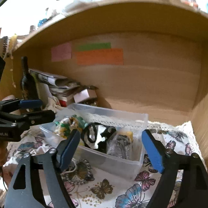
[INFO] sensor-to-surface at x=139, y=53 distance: 30.7 cm
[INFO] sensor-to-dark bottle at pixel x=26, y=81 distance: 29.0 cm
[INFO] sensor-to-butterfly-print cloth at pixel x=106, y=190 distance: 13.6 cm
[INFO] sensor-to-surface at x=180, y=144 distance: 20.9 cm
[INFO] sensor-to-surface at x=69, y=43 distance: 38.3 cm
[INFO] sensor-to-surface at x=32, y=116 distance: 10.6 cm
